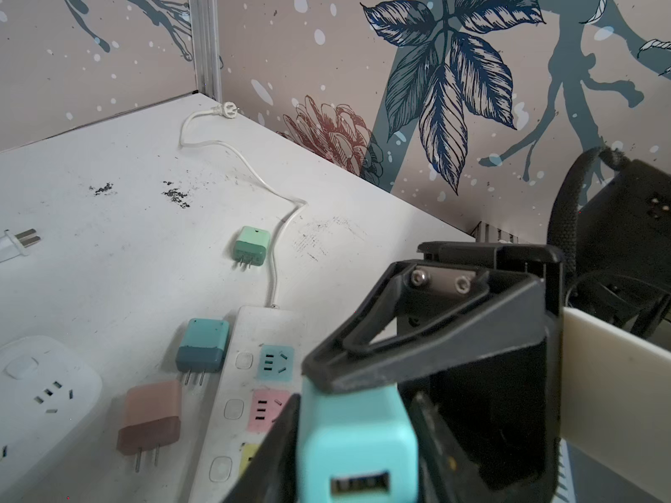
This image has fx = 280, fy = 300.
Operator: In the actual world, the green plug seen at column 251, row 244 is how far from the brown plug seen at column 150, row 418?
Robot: Around 20.5 cm.
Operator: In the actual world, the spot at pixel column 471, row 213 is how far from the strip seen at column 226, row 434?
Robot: Around 58.3 cm.
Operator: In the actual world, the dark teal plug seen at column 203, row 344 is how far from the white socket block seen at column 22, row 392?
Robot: Around 12.6 cm.
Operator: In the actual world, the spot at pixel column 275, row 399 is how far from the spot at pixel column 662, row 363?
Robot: Around 27.4 cm.
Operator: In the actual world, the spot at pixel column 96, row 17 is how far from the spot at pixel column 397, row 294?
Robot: Around 67.2 cm.
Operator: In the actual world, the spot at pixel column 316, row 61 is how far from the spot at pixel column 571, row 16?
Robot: Around 42.8 cm.
